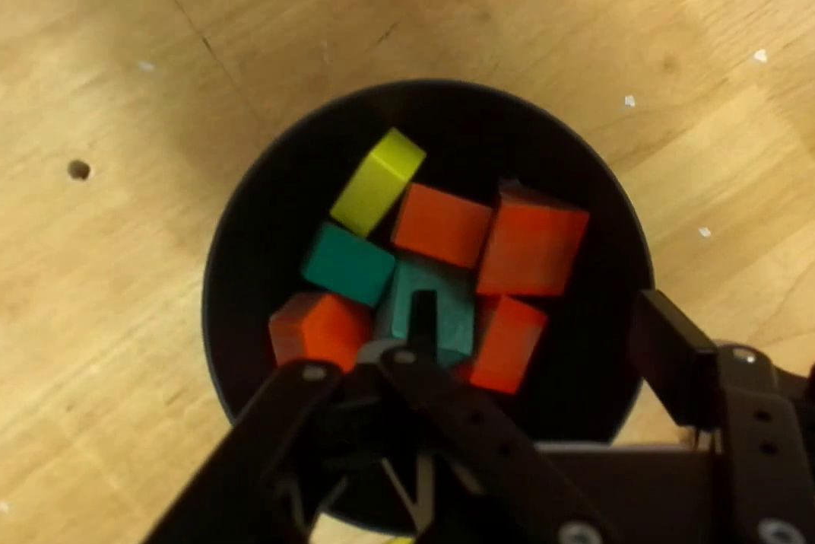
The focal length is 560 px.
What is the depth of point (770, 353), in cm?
29.6
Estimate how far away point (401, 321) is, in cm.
23.2
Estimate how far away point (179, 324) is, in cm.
26.4
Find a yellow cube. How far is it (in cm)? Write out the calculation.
Location: (378, 182)
Endpoints: (345, 227), (408, 139)
Size in pixels = √((408 - 345)² + (227 - 139)²) = 108 px
Physical size ≈ 4.4 cm
Distance from the camera = focal length · physical size / size in pixels = 560 · 4.4 / 108 = 22.8 cm
